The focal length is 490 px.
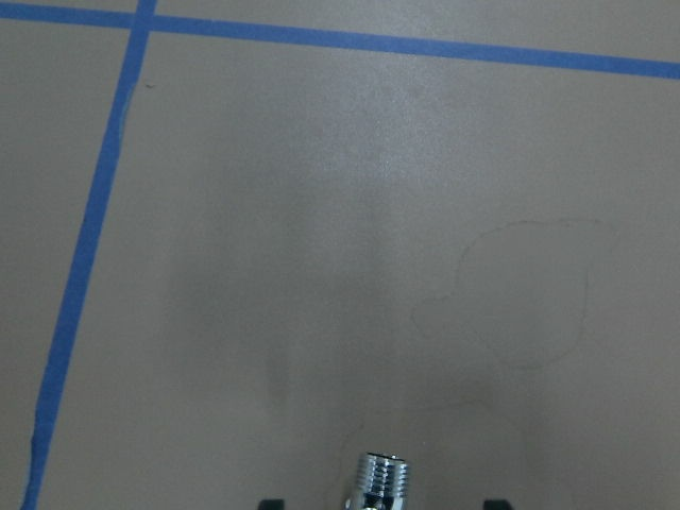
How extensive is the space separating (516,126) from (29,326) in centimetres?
25.4

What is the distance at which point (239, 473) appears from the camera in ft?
0.687

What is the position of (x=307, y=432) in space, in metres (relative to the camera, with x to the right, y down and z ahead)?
(-0.014, 0.079, 0.214)

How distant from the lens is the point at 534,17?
0.270 meters

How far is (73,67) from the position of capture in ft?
0.836

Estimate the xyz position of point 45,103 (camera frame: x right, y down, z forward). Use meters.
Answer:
(-0.151, -0.076, 0.249)

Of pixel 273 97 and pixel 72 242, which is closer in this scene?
pixel 72 242

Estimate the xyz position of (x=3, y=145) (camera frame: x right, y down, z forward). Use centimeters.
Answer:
(-16.8, -5.4, 24.3)

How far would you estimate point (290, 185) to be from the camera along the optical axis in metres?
0.242

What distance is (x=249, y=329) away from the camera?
0.224 metres

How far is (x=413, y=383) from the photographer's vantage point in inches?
8.68

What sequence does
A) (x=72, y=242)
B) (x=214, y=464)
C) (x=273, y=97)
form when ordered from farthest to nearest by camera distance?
(x=273, y=97) → (x=72, y=242) → (x=214, y=464)

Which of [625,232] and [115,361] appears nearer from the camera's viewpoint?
[115,361]

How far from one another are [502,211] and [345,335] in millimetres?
98

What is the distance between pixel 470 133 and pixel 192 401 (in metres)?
0.186

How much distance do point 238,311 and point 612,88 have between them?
0.741ft

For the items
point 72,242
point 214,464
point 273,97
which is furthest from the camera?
point 273,97

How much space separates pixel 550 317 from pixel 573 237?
42 millimetres

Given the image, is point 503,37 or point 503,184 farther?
point 503,37

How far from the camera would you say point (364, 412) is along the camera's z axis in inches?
8.54

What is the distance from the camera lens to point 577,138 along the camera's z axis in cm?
25.2

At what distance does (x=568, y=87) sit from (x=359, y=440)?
209mm

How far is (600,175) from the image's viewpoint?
247 millimetres
